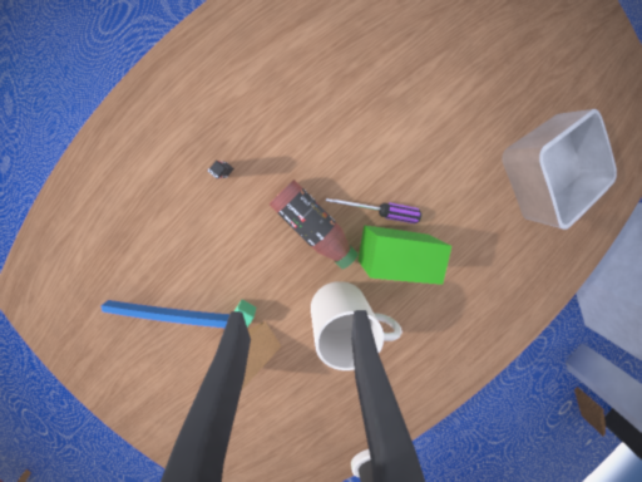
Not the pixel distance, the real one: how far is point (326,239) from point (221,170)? 14.8 centimeters.
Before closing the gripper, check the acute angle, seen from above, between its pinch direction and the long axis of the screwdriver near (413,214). 11°.
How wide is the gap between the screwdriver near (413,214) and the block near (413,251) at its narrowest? 1.3 centimeters.
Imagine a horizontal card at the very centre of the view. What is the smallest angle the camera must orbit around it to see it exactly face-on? 13°.
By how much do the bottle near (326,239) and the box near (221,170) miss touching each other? 6.5 centimeters.
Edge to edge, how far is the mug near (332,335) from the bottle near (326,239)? 2.6 centimeters.
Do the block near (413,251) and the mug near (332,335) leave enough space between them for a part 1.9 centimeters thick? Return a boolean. True
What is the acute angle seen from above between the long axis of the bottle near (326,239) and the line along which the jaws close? 48°.
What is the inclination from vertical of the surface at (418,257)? 90°.
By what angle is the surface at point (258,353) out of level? 50°.
